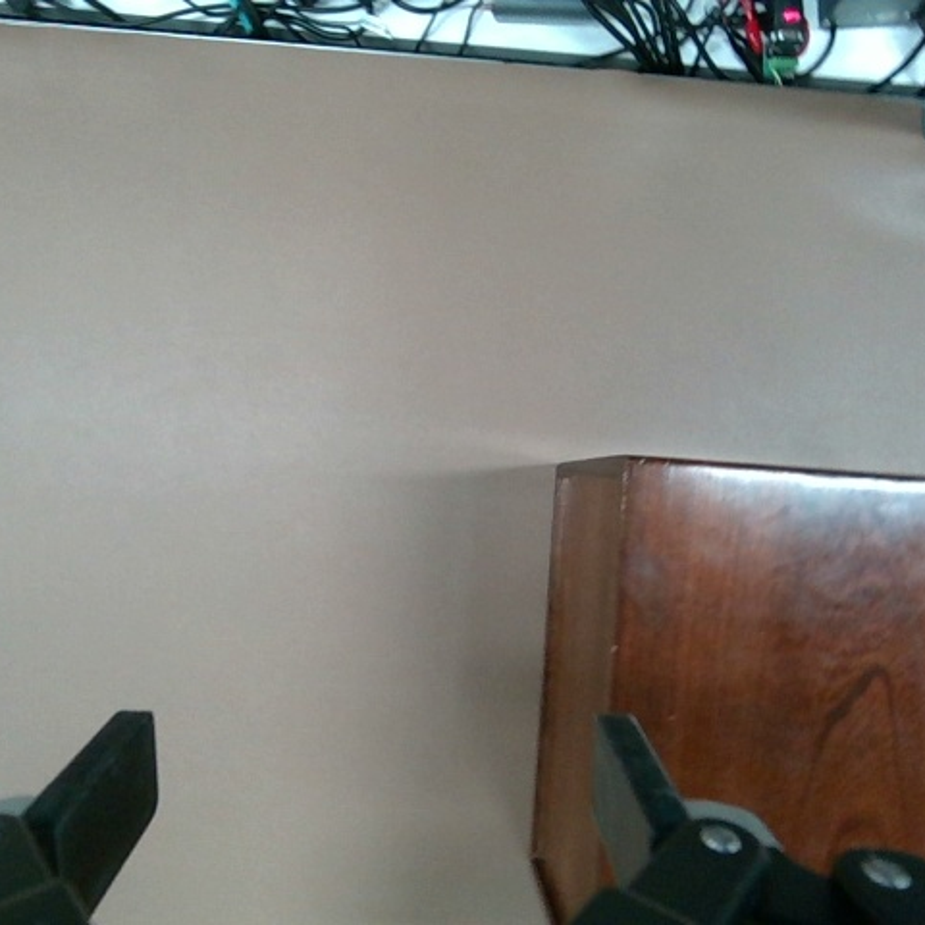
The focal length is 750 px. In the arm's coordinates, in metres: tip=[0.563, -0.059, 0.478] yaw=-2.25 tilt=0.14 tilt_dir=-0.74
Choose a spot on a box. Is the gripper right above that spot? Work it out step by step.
Box: pixel (819, 675)
Going straight down, the gripper lands at: (405, 574)
Gap right in the picture ≈ 0.245 m
Gap up in the picture ≈ -0.046 m
Picture right, in the arm's axes = (cos(yaw), sin(yaw)) = (cos(-2.25), sin(-2.25)) = (-0.628, -0.778)
Picture up, in the arm's axes = (-sin(yaw), cos(yaw)) = (0.778, -0.628)
Move = gap right × picture right + gap up × picture up = 0.245 × (-0.628, -0.778) + (-0.046) × (0.778, -0.628) = (-0.190, -0.162) m
New position = tip + move = (0.563, -0.059) + (-0.190, -0.162) = (0.373, -0.221) m
Length of the move = √((-0.190)² + (-0.162)²) = 0.250 m
Lined up (within 0.02 m)? 0.250 ≥ 0.02, so no
